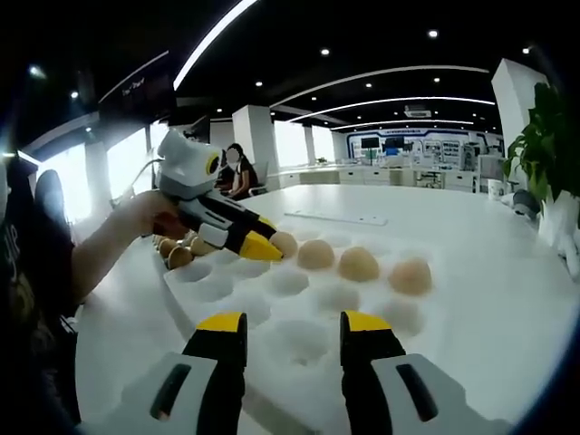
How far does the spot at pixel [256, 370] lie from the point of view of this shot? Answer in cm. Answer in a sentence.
The camera's distance to the spot at pixel [256, 370] comes out to 9.0 centimeters.

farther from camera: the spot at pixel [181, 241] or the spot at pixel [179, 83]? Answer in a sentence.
Of the spot at pixel [181, 241] and the spot at pixel [179, 83], the one with the larger depth is the spot at pixel [179, 83].

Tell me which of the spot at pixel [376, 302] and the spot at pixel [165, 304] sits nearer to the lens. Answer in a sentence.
Out of the spot at pixel [376, 302] and the spot at pixel [165, 304], closest to the camera is the spot at pixel [376, 302].

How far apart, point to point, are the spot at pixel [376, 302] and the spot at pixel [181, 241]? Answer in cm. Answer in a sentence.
From the spot at pixel [376, 302] to the spot at pixel [181, 241] it is 32.5 centimeters.

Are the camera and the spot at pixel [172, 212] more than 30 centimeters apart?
No

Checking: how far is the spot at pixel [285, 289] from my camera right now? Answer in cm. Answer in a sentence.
The camera sees the spot at pixel [285, 289] at a depth of 16.7 centimeters.

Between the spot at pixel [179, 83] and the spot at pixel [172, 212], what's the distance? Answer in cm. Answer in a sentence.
The real-world distance between the spot at pixel [179, 83] and the spot at pixel [172, 212] is approximately 369.6 centimeters.

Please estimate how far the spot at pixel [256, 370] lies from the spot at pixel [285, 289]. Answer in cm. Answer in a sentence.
The straight-line distance between the spot at pixel [256, 370] and the spot at pixel [285, 289] is 8.4 centimeters.

